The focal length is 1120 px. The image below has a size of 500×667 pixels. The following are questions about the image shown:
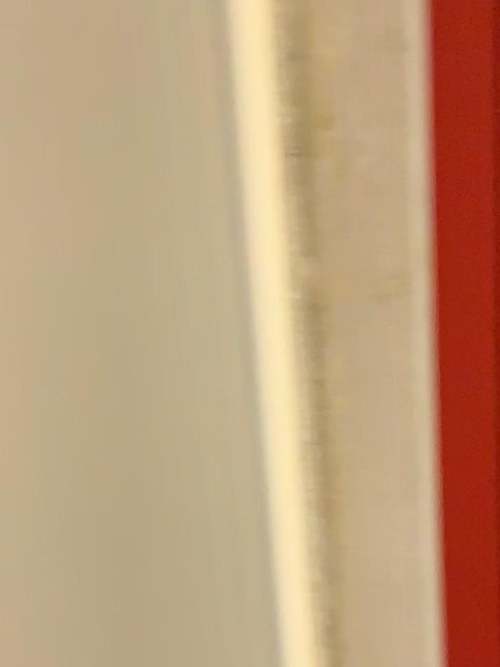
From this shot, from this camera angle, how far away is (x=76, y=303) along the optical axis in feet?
2.88

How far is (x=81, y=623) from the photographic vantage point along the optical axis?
94 cm

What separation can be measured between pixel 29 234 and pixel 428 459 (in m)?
0.41

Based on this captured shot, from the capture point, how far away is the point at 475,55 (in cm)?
89

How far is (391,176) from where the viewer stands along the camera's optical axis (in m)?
0.99

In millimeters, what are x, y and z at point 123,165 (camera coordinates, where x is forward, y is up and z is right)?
(933, 138, -104)

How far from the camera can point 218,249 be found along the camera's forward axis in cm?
100

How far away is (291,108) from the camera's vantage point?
0.94 meters

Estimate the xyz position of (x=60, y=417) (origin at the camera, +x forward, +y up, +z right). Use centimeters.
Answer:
(88, -7, -15)

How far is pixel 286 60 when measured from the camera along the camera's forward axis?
0.93 meters

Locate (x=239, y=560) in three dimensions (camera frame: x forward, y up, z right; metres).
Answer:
(1.07, -0.22, -0.01)

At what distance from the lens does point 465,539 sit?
3.27ft

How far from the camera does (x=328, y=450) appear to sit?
102cm
